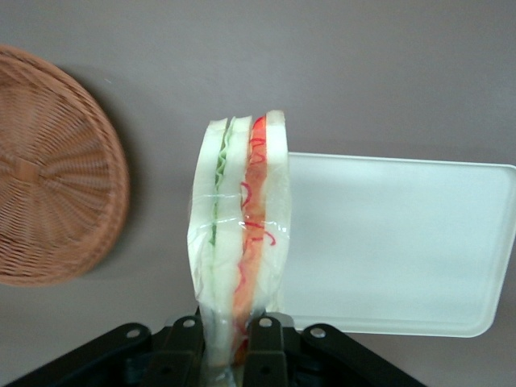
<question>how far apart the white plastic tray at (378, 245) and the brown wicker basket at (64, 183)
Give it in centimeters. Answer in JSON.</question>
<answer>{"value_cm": 43.9}</answer>
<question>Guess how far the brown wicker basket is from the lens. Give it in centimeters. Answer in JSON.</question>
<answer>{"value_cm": 41.4}</answer>
